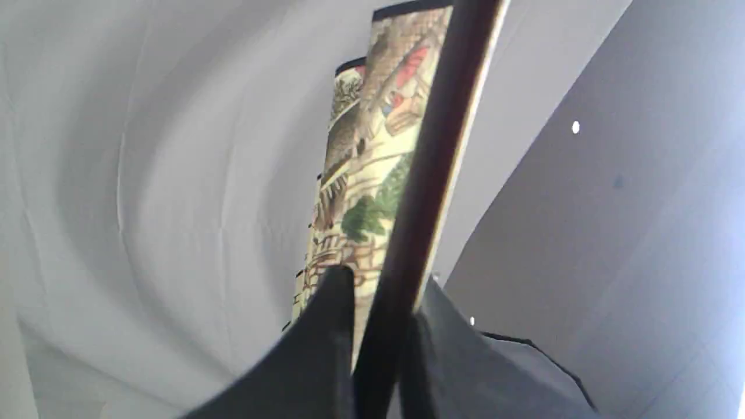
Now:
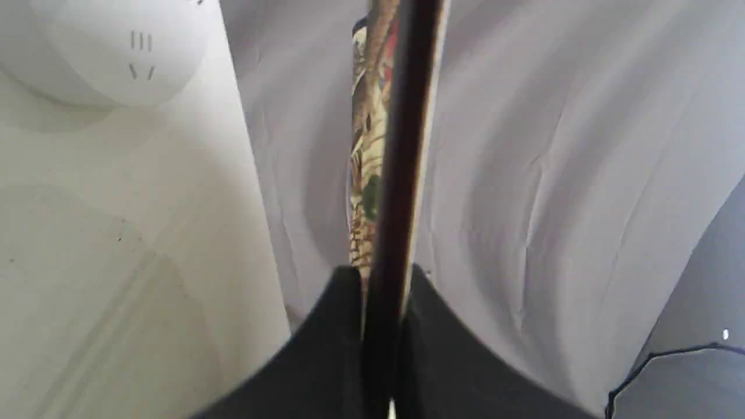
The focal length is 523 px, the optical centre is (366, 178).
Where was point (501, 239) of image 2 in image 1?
[297, 233]
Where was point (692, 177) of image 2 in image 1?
[471, 175]
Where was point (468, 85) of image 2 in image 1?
[273, 63]
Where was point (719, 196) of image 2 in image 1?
[490, 194]
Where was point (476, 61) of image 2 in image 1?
[283, 39]
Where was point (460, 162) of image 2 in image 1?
[259, 148]
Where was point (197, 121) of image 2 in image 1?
out of view
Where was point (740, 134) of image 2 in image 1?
[511, 138]
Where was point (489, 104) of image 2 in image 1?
[294, 87]
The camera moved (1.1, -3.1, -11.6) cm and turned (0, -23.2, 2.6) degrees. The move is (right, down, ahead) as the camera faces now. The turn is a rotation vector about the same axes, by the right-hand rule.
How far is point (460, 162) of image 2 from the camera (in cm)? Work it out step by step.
In image 1: (259, 148)
Lens distortion: small
With the camera's turn undone = (259, 148) rotated by (0, 23.2, -2.6) degrees = (472, 148)
Parallax in y = 148 − 162 = -14 px
Pixels from centre = 148 − 178 = -30 px
Depth = (focal length × move down − pixels from centre × move ahead) / parallax = (523 × (-3.1) − (-30) × (-11.6)) / (-14) = (-1621.3 − 348) / (-14) = -1969.3 / (-14) = 140.7 cm
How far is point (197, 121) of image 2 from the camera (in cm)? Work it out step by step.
In image 1: out of view, so can't triangulate
Depth by eye ≈ 35.6 cm
